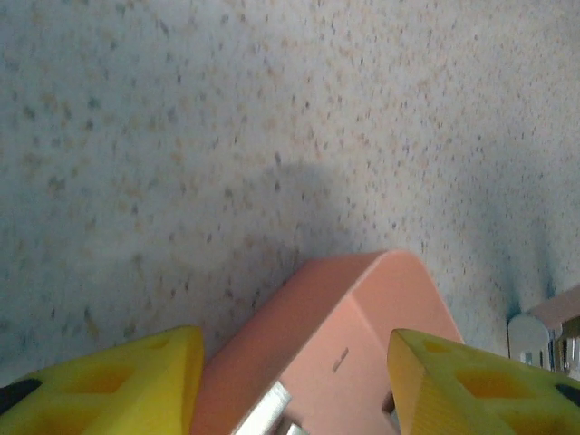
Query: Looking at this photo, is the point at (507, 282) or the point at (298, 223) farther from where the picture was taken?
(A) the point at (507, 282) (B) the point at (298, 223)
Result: A
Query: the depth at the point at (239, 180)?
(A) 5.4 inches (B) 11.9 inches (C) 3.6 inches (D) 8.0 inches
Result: A
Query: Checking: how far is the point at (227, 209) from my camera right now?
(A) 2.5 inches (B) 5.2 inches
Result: B
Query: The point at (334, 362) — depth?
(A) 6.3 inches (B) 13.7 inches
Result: A
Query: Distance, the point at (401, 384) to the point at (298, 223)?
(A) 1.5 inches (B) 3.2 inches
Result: B
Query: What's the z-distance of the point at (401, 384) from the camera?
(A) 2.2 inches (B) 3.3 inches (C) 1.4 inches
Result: B
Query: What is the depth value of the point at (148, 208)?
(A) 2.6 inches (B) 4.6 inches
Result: B
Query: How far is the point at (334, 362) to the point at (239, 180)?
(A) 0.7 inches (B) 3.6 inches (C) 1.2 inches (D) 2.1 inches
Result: B
